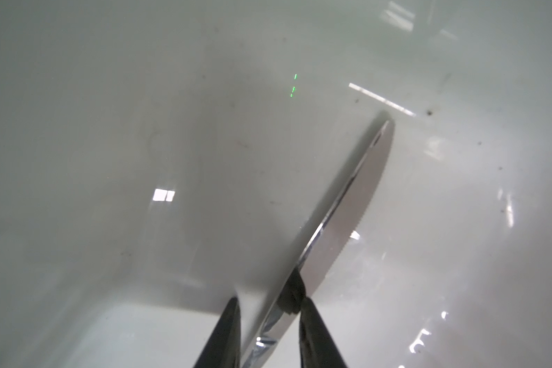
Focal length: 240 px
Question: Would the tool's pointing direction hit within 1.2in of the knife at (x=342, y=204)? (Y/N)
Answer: N

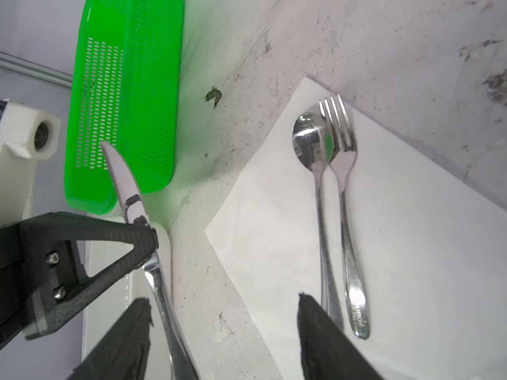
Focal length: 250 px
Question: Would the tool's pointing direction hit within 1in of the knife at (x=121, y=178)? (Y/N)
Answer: N

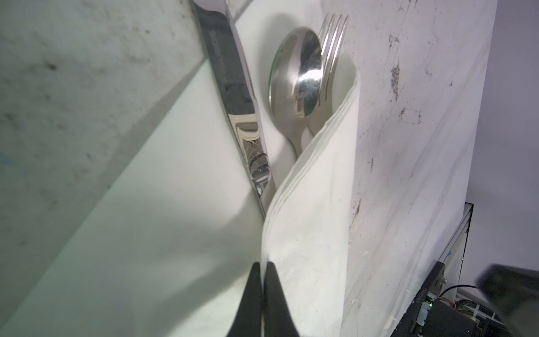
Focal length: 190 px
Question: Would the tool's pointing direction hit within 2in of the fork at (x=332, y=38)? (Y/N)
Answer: N

